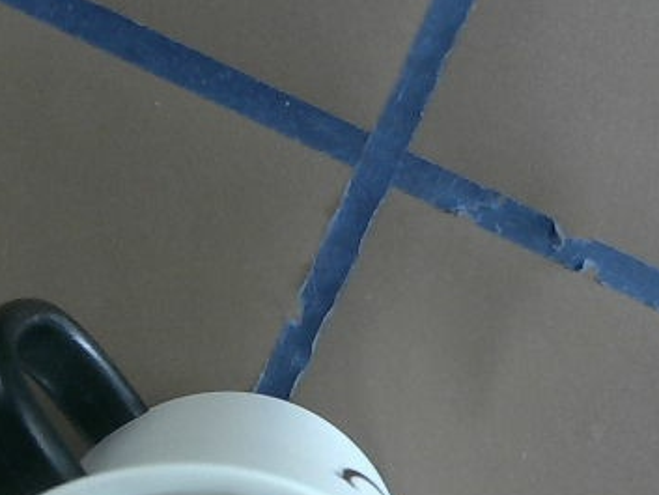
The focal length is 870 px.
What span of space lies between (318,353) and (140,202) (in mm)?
58

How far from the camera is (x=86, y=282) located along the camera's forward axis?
8.57 inches

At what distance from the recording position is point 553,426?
0.727 feet

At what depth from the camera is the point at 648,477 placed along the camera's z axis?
0.223m

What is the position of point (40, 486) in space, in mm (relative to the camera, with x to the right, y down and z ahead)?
(-48, 40, 145)

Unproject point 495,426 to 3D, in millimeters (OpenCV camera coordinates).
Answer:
(43, 46, 221)

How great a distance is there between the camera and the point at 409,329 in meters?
0.220

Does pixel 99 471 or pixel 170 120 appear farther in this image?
pixel 170 120

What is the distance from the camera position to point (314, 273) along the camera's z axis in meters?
0.219

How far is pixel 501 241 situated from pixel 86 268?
104mm

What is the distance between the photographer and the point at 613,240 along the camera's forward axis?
0.723 feet

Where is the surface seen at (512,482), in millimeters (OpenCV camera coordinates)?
(47, 61, 222)

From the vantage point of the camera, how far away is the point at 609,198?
22.0cm

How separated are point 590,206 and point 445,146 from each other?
0.040 metres

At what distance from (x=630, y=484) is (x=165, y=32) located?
0.542ft

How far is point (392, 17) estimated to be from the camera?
8.56 inches

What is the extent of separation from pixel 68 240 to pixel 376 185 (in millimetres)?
78

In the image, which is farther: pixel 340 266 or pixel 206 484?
pixel 340 266

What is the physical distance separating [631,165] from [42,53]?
15.0 cm

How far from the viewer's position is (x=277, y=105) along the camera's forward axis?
218 mm
